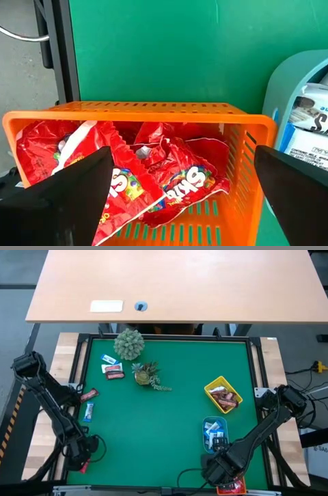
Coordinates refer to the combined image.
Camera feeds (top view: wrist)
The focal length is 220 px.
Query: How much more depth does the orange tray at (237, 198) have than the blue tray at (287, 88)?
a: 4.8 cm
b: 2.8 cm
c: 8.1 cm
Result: a
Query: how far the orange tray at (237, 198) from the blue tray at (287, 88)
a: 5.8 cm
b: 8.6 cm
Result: b
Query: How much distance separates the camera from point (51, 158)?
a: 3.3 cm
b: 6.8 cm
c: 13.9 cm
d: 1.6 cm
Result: c
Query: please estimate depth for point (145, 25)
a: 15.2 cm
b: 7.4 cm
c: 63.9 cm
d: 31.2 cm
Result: a
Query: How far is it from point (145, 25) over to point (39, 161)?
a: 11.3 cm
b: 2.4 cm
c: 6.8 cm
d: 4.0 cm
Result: a
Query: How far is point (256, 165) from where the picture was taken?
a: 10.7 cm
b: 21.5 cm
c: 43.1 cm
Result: a
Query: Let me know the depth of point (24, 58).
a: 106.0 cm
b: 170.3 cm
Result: a
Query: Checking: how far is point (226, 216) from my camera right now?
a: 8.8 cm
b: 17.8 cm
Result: b
